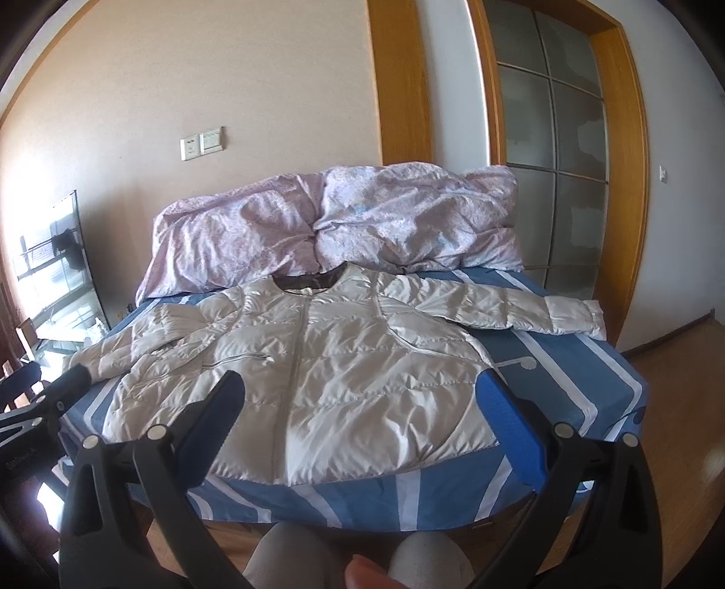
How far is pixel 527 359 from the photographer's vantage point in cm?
39.1

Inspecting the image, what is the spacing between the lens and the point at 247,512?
14.13 inches

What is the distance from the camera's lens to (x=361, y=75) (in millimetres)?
668

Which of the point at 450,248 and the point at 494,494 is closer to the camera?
the point at 494,494

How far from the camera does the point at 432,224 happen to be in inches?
28.00

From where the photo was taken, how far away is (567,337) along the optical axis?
0.417 metres

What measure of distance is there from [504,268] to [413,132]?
0.494 meters

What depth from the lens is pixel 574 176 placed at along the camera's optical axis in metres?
1.031

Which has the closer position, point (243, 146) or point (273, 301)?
point (273, 301)

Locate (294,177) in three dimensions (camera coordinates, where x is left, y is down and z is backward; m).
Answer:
(0.195, -0.345, -0.741)

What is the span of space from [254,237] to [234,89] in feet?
1.789

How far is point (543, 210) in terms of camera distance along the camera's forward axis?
1.124 meters

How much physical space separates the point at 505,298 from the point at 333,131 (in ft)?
2.237

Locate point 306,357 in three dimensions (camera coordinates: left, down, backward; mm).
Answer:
(80, 91, -399)

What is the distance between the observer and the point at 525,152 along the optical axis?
1.009 meters

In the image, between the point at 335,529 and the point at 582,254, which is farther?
the point at 582,254

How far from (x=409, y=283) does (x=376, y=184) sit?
0.290 meters
